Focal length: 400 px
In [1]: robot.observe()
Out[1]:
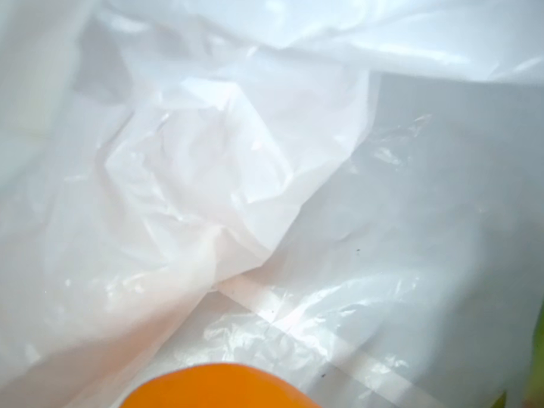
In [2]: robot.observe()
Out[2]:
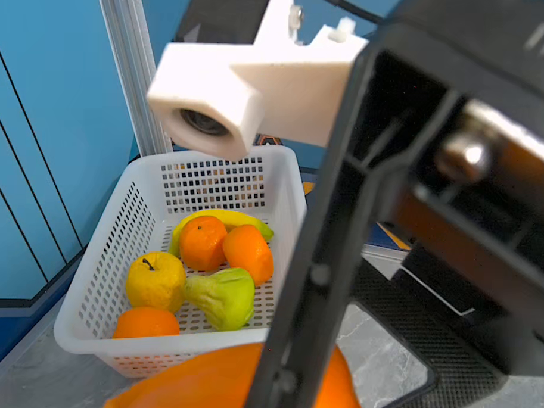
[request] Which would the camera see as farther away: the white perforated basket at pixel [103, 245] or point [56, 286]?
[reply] point [56, 286]
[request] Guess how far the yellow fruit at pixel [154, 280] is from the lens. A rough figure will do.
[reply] 465 millimeters
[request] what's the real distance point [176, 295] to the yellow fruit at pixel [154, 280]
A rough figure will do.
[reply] 32 millimeters
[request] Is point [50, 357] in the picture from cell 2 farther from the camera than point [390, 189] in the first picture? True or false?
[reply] true
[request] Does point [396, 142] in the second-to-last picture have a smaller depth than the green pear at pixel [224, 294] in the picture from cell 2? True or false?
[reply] true
